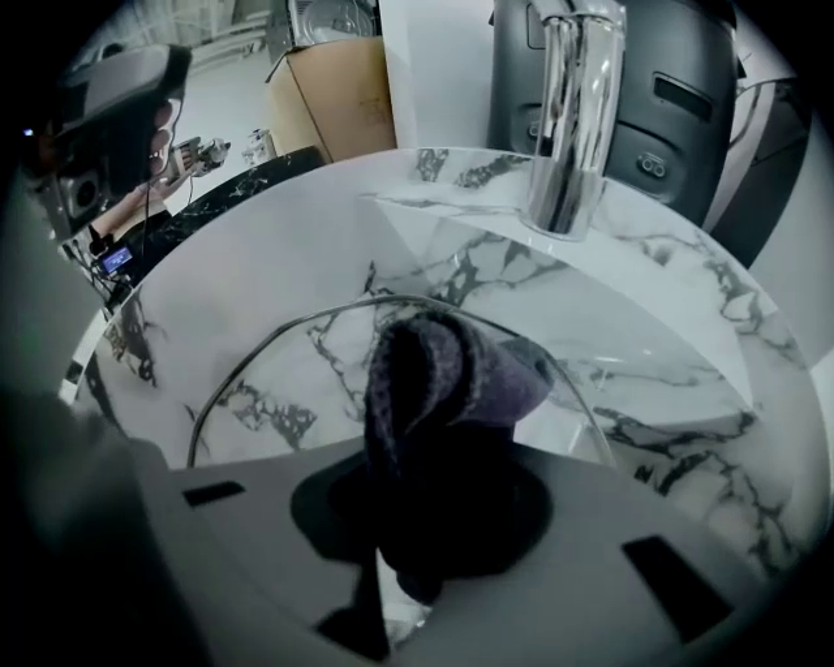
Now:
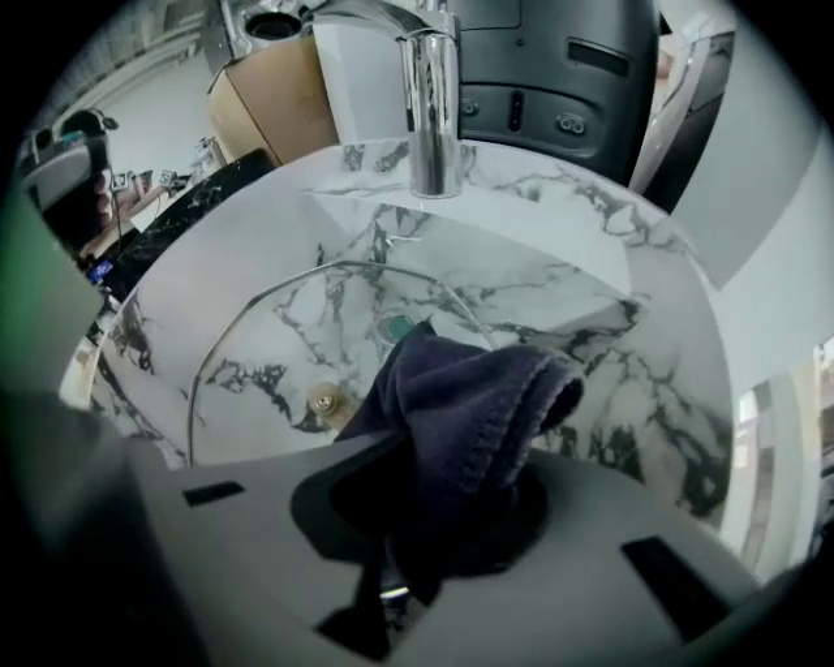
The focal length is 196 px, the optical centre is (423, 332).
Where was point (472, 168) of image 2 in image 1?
[596, 208]
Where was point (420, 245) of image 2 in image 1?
[524, 295]
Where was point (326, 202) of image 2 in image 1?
[393, 213]
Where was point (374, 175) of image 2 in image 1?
[456, 190]
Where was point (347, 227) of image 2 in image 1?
[417, 249]
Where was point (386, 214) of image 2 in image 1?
[488, 246]
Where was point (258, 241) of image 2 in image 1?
[300, 250]
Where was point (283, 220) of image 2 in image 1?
[334, 229]
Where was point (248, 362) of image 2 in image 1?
[269, 394]
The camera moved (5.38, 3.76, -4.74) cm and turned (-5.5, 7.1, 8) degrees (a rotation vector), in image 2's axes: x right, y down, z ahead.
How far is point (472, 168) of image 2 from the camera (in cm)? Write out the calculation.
Match in image 1: (596, 208)
Lens distortion: too large to triangulate
Estimated depth ≈ 15.5 cm
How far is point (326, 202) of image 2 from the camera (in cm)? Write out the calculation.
Match in image 1: (393, 213)
Lens distortion: too large to triangulate
Estimated depth ≈ 19.7 cm
